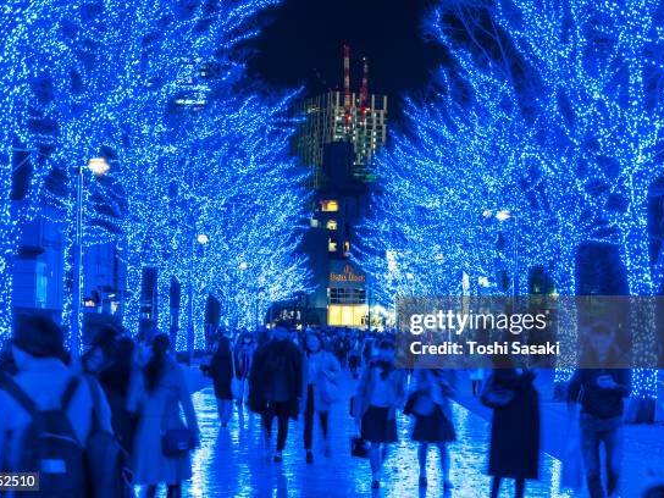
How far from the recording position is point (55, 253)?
45003 millimetres

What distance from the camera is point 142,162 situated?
33454mm

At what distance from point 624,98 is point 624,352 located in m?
5.35

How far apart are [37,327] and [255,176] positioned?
45.2 metres

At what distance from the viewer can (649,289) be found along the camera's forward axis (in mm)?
22219

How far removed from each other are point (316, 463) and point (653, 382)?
28.1 feet

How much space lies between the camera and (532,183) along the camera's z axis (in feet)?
144

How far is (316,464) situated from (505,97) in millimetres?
24796

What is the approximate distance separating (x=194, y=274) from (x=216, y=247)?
636cm

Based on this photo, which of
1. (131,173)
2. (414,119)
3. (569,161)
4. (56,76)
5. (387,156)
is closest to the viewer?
(56,76)

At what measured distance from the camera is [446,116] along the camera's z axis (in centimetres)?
5220

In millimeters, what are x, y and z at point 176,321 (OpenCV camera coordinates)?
(-7671, 3580, 62228)

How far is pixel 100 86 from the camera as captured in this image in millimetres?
22535

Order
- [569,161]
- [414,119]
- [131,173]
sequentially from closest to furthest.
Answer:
[569,161]
[131,173]
[414,119]

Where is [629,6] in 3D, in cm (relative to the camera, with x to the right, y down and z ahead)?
(474, -386, 2014)

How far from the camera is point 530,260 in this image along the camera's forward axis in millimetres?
41175

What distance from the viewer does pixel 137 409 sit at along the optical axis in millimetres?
10089

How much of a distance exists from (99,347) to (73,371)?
4232mm

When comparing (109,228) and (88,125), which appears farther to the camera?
(109,228)

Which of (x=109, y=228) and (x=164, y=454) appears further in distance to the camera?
(x=109, y=228)

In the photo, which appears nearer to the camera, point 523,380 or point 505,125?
point 523,380

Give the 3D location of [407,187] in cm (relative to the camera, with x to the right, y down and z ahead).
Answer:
(348, -286, 5854)

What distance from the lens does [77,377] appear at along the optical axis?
238 inches
